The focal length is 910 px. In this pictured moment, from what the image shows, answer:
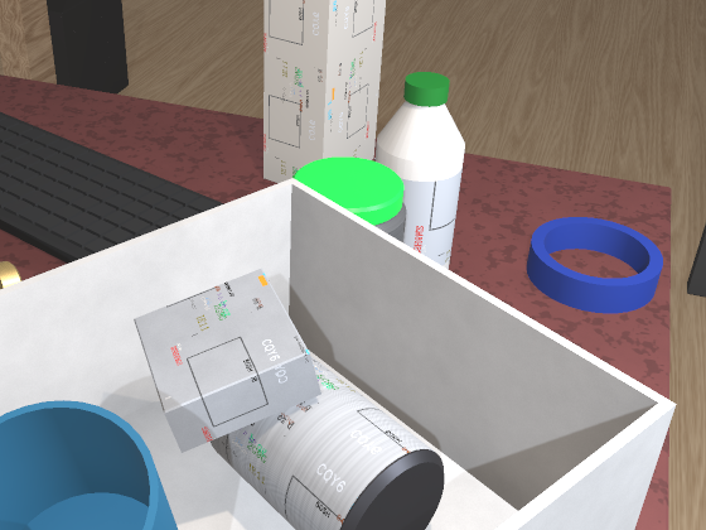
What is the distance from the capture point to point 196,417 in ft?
1.404

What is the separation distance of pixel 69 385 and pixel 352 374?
0.577 ft

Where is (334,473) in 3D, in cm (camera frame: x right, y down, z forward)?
(-0.9, 9.8, 42.8)

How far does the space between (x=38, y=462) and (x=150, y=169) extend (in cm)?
48.2

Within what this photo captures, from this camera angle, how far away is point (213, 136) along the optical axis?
0.871 metres

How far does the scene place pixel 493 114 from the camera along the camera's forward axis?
8.507ft

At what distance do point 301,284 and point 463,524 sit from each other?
0.180 meters

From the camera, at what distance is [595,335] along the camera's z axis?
0.644 meters

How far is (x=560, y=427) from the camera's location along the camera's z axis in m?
0.457

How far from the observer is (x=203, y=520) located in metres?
0.482

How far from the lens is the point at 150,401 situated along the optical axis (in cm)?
55.3

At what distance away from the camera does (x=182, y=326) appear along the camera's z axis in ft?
1.525

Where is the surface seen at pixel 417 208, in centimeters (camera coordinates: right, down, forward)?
(4.5, -3.9, 63.8)
